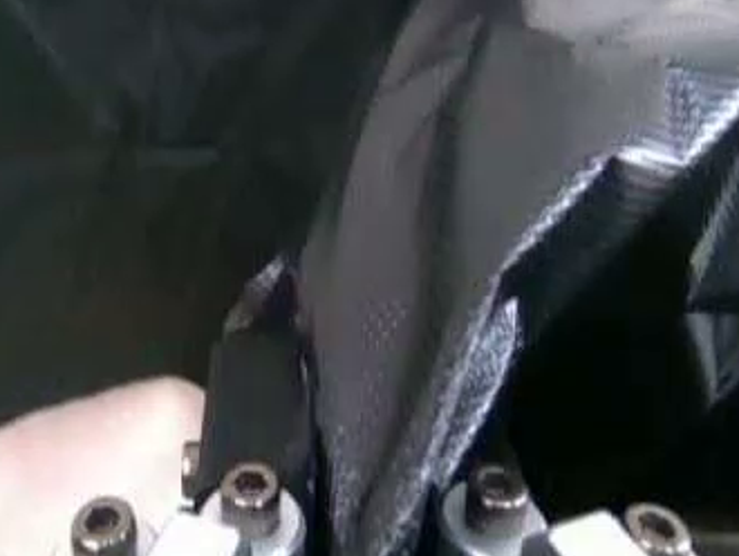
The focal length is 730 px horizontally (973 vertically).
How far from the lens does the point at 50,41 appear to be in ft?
0.810

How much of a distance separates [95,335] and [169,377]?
0.067 metres

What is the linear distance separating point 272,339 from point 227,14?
0.208 meters

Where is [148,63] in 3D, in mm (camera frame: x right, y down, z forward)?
(-90, -65, 290)

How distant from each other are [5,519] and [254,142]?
0.242m

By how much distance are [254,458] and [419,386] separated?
0.081 feet

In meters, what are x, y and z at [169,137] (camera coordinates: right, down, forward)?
(-0.089, -0.046, 0.314)

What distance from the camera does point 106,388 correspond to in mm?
369

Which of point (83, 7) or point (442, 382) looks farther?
point (83, 7)

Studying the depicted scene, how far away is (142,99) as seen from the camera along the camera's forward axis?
29.6cm

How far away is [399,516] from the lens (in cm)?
9.2

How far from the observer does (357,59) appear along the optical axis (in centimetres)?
34.1

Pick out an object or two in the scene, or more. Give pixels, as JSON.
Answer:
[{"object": "bag", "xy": [607, 158]}]

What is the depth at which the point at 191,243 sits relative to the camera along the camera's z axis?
1.159 feet

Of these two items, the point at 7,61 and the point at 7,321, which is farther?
the point at 7,321

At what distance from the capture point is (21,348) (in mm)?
305

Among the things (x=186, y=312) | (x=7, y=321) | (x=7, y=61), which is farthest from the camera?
(x=186, y=312)

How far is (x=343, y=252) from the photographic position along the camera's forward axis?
117 mm
